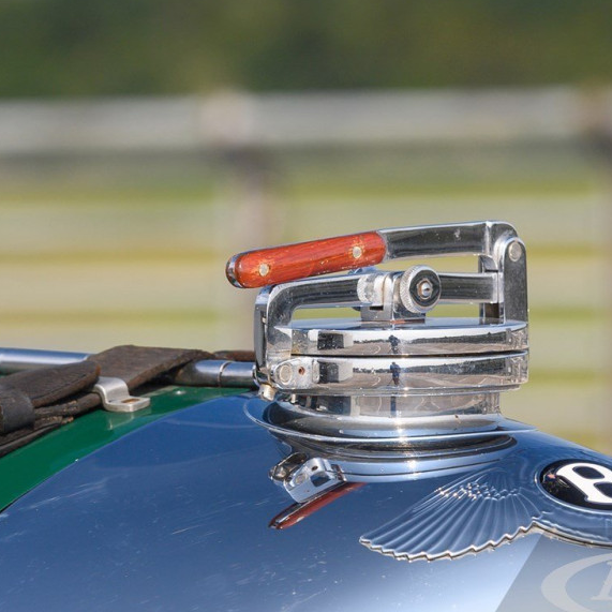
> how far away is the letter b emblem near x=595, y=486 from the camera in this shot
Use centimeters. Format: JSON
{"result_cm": 112.9}
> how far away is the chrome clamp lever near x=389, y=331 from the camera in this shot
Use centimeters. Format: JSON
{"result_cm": 111.2}
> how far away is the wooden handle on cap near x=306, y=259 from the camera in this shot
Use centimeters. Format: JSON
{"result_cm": 114.2}
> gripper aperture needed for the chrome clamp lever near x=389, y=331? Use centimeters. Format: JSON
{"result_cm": 11.6}
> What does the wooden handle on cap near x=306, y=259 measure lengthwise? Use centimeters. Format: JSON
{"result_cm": 7.0}
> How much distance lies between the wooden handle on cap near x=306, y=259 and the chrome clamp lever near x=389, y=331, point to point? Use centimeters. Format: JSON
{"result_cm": 5.7}
